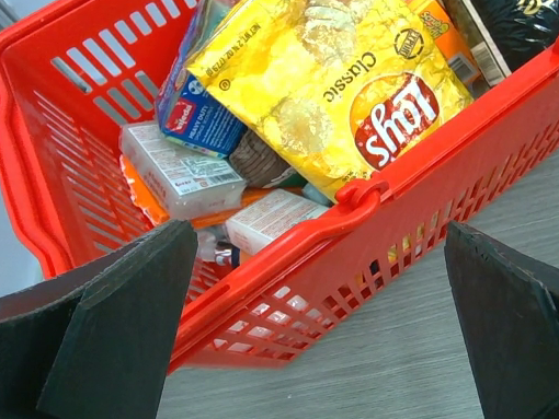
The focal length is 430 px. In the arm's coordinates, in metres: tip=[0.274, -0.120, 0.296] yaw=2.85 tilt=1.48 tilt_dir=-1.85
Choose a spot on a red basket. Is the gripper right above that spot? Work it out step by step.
Red basket: at (78, 69)
Spot straight below the gripper: (380, 379)
Error right in the image ≈ -0.232 m
Error up in the image ≈ 0.225 m
Image right, in the arm's axes = (cos(yaw), sin(yaw)) = (cos(2.85), sin(2.85)) = (-0.958, 0.287)
Image up, in the arm's axes = (-sin(yaw), cos(yaw)) = (-0.287, -0.958)
Move = error right × image right + error up × image up = -0.232 × (-0.958, 0.287) + 0.225 × (-0.287, -0.958) = (0.158, -0.282) m
Goal = tip + move = (0.274, -0.120) + (0.158, -0.282) = (0.432, -0.402) m
Length of the move = √(0.158² + (-0.282)²) = 0.323 m
Lined up (within 0.02 m)? 0.323 ≥ 0.02, so no
